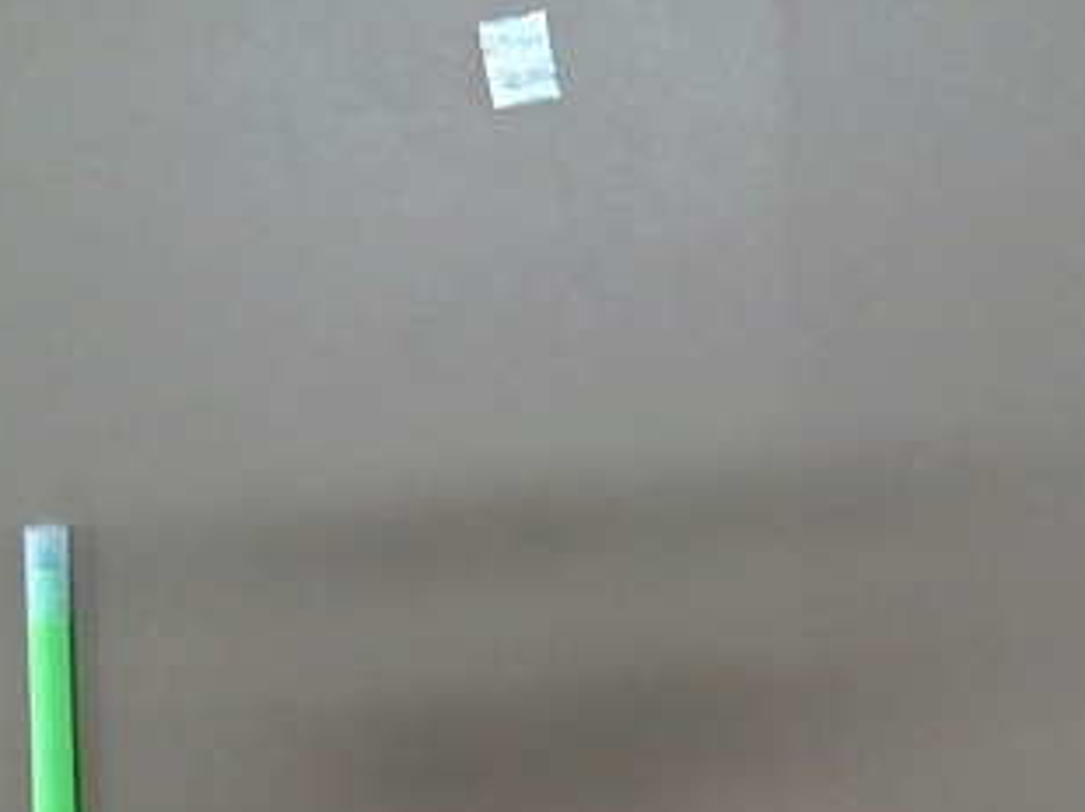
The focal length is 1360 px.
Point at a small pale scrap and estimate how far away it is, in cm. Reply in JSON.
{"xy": [519, 54], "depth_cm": 47.5}
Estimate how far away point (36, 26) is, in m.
0.470
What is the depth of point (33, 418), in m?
0.499
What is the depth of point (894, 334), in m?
0.497
